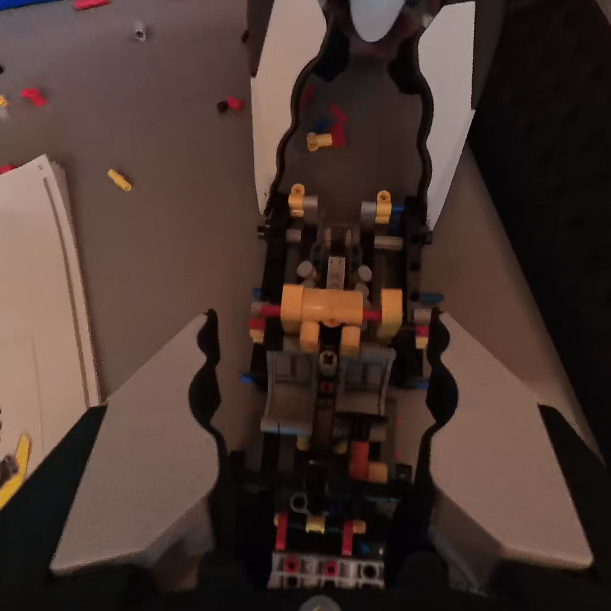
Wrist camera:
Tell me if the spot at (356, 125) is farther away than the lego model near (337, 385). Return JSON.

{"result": true}

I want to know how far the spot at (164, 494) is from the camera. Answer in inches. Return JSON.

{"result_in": 2.7}

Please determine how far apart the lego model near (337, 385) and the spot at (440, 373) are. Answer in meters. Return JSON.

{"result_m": 0.059}

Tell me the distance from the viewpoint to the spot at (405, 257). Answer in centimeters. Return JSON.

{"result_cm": 20.6}

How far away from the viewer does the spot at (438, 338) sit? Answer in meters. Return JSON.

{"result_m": 0.119}

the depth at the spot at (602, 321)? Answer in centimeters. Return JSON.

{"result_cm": 18.8}

